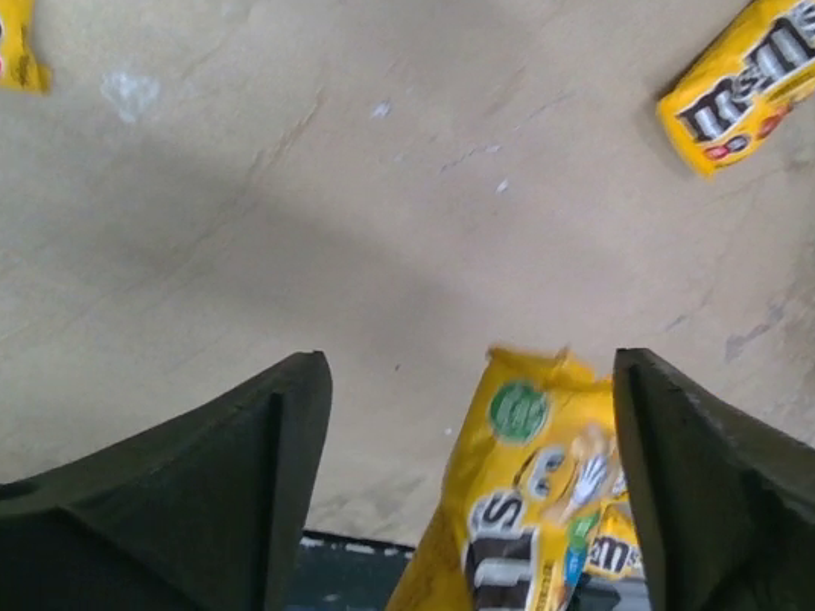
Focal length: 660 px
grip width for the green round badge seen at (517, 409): 1.4 cm
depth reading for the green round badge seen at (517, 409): 15.8 cm
